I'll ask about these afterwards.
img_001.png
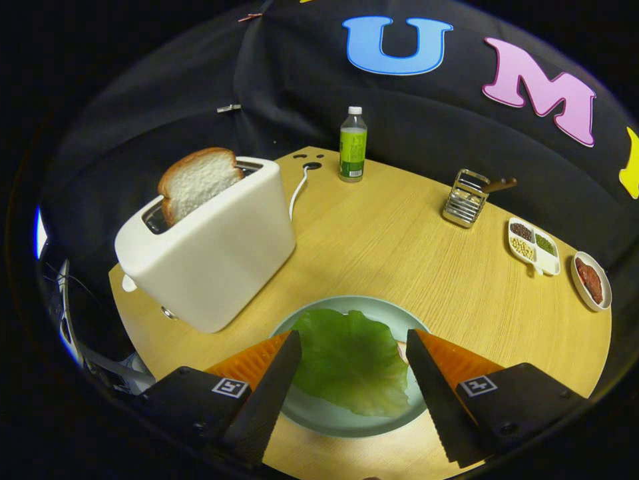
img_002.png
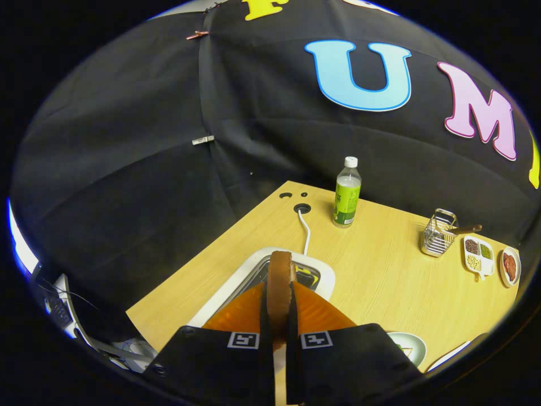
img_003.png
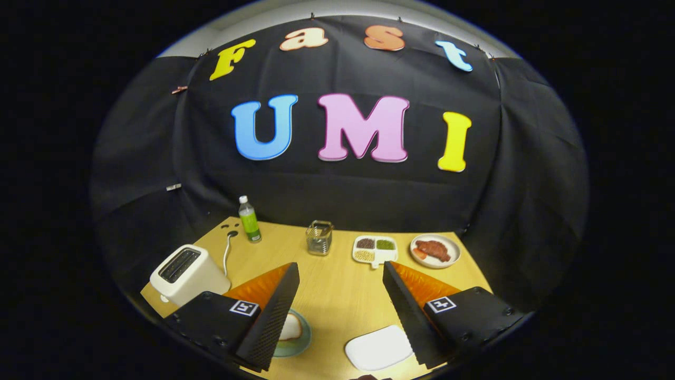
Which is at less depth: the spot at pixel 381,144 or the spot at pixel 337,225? the spot at pixel 381,144
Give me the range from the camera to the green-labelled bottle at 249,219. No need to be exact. 58 cm
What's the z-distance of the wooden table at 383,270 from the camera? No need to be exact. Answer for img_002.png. 33 cm
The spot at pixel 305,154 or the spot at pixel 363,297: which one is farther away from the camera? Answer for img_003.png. the spot at pixel 305,154
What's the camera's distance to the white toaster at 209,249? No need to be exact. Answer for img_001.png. 19 cm
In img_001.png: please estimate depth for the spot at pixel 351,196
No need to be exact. 48 cm
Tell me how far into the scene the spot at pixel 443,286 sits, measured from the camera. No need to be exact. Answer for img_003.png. 9 cm
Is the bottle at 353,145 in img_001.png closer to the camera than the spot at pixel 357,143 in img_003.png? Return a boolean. true
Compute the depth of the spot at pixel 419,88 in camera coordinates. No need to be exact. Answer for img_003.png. 52 cm
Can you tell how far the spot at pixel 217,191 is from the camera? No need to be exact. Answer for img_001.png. 23 cm
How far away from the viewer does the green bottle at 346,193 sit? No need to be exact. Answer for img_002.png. 41 cm
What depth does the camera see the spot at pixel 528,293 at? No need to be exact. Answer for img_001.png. 24 cm
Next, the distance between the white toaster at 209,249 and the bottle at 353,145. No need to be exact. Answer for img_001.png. 40 cm
